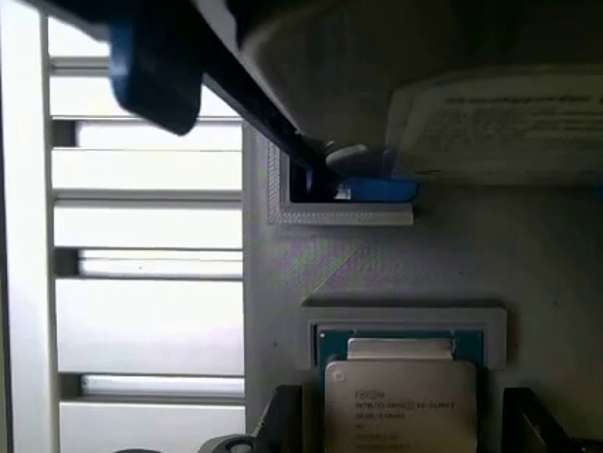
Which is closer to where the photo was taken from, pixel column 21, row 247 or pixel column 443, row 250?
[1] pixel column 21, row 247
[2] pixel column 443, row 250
2
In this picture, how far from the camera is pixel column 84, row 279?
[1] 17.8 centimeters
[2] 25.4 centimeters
1
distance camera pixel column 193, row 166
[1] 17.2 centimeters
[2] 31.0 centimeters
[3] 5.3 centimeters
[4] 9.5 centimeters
1
